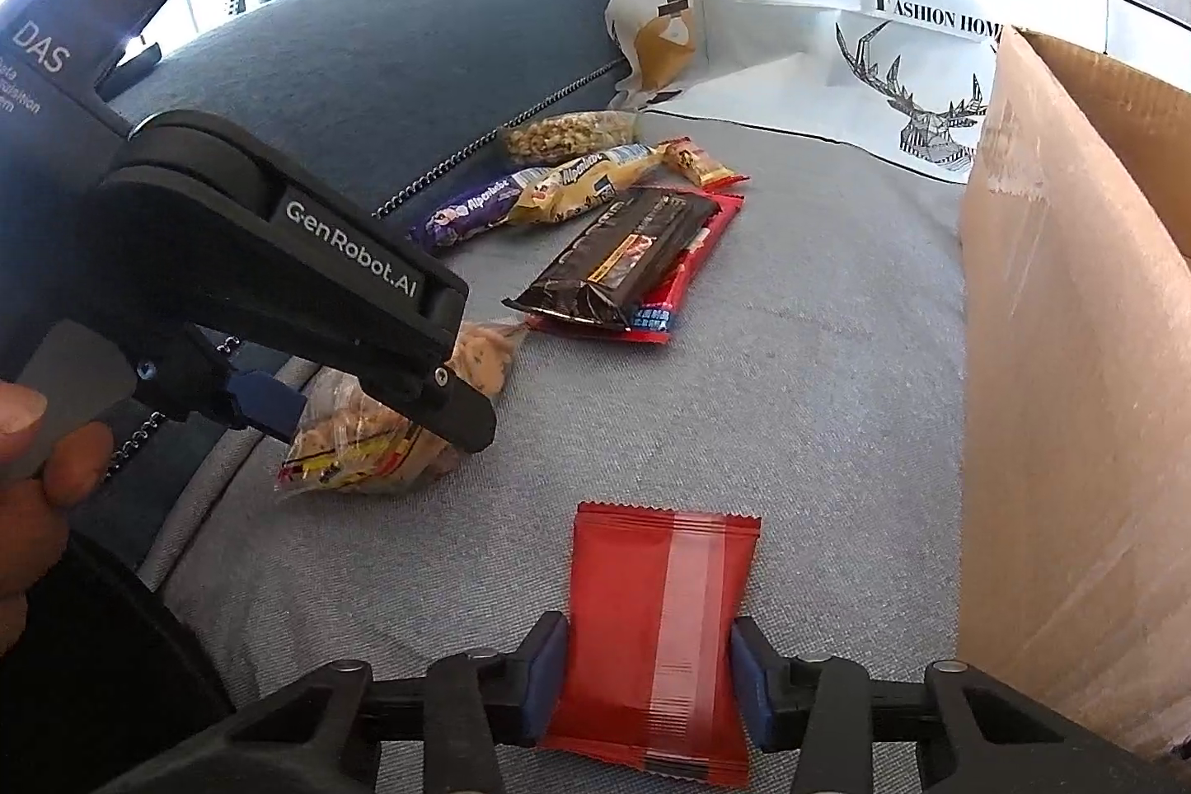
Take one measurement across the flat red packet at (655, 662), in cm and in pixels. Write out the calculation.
Real span ≈ 6.3 cm
Endpoints: (643, 770), (673, 509)
Apparent span = sqrt((673 - 643)^2 + (770 - 509)^2) = 263 px
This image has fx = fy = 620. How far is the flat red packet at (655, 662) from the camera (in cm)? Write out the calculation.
Distance = focal length * real span / apparent span = 620 * 6.3 / 263 = 14.9 cm
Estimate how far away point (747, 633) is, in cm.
12.1
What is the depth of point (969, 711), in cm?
7.2
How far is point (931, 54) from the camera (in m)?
0.410
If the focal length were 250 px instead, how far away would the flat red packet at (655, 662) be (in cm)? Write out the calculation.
Distance = focal length * real span / apparent span = 250 * 6.3 / 263 = 6.0 cm
